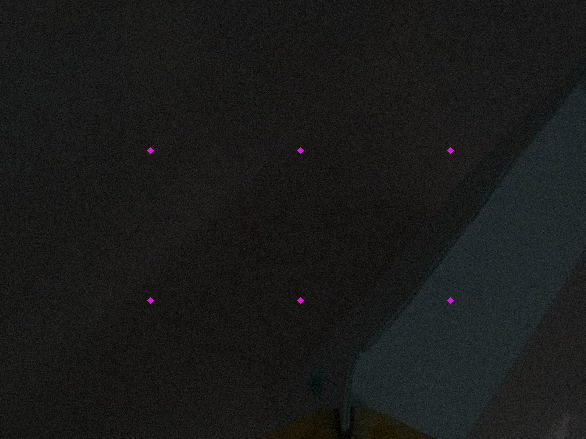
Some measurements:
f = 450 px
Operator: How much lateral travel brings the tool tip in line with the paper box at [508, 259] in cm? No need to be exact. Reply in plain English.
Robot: Lining my fingers up with the paper box at [508, 259] takes a sideways move of 5 centimetres right.
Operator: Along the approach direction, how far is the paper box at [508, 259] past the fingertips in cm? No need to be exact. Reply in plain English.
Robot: Projected onto the approach axis, the distance from the fingertips to the paper box at [508, 259] comes to 5 centimetres.
